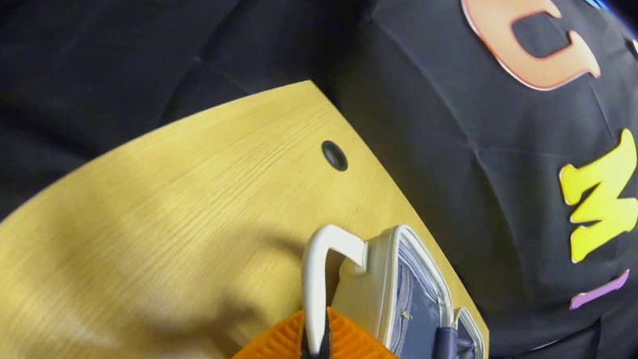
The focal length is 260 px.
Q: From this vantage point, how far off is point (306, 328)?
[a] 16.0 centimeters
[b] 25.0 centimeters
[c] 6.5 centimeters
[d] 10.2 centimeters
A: [d] 10.2 centimeters
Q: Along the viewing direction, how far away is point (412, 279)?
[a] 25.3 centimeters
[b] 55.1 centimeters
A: [a] 25.3 centimeters
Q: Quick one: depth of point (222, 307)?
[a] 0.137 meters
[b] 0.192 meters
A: [a] 0.137 meters
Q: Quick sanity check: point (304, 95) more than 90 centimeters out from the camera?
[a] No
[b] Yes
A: [a] No
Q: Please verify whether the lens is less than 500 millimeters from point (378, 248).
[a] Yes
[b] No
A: [a] Yes
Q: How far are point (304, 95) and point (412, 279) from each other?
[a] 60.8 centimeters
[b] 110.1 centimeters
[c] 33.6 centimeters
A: [c] 33.6 centimeters
